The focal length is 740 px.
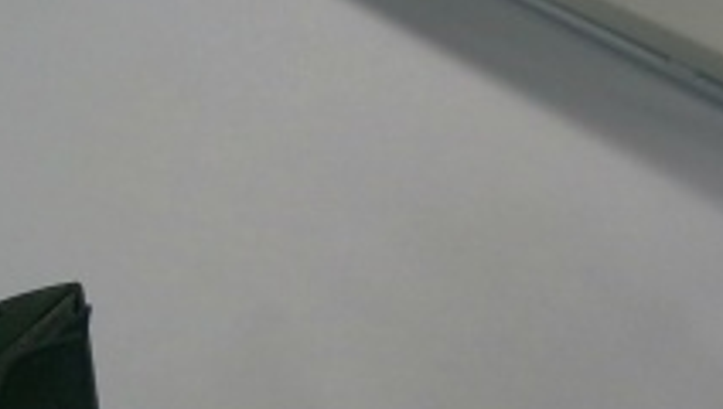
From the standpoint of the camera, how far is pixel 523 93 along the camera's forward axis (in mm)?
245

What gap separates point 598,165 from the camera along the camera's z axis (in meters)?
0.222

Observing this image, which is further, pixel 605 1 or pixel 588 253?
pixel 605 1

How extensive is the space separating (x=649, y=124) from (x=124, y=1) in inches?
7.67

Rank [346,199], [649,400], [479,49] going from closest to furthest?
[649,400] < [346,199] < [479,49]

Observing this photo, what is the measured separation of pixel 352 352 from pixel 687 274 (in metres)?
0.091

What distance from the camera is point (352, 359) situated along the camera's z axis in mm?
179

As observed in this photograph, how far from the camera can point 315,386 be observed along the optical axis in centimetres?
17.4

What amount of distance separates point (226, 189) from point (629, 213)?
11.6cm

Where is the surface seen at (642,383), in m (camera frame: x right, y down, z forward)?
(0.067, 0.043, 0.172)

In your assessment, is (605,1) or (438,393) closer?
(438,393)

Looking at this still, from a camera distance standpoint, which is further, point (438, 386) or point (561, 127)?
point (561, 127)

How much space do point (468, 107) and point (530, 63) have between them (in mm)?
32

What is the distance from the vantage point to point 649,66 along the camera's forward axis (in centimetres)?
25.0

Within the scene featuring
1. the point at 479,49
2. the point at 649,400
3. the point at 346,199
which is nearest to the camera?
the point at 649,400

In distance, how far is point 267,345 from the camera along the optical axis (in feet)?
0.600

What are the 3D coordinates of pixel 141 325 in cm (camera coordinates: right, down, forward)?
(-5.6, 3.1, 18.8)

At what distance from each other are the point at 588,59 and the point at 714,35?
0.040 m

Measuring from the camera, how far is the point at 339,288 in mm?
194

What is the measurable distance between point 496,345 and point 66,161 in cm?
14.1

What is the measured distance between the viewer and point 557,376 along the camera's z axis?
17.4 centimetres

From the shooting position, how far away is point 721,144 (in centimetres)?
22.5

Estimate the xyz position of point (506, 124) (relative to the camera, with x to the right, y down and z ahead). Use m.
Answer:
(0.046, -0.025, 0.235)
